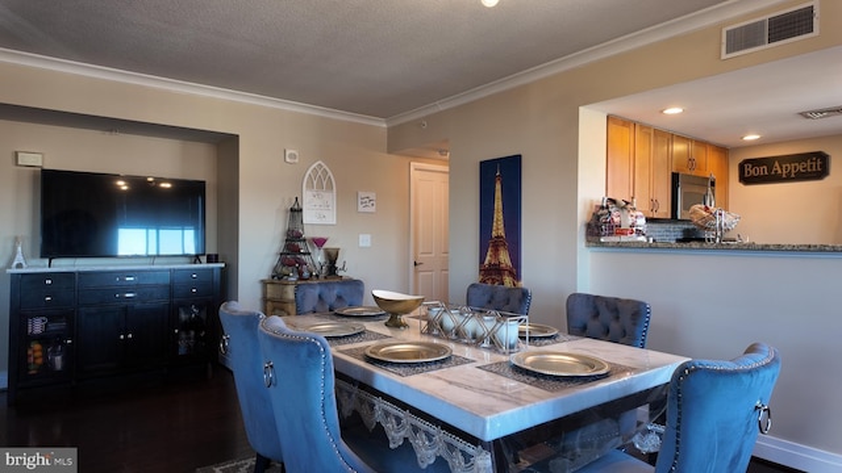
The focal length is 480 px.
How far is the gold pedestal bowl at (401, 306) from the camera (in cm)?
227.0
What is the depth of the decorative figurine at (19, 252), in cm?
370.5
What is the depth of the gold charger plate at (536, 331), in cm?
212.3
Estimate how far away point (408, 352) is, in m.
1.745
